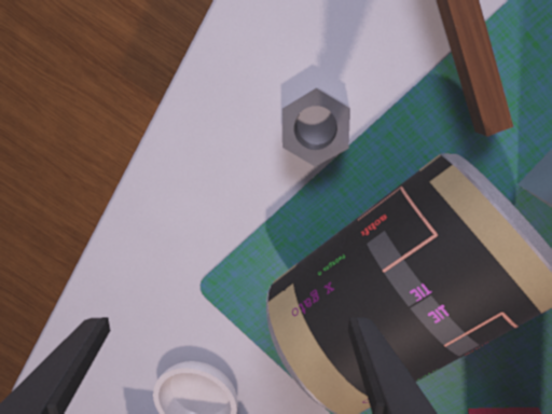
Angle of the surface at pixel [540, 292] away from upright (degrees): 72
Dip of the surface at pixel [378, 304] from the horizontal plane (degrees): 27
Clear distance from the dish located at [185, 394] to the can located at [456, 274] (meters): 0.081
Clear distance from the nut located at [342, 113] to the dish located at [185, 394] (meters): 0.153
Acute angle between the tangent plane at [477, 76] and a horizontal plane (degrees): 1
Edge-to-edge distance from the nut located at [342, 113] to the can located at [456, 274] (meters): 0.028
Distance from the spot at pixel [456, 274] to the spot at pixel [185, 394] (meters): 0.214
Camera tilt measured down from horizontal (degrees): 69
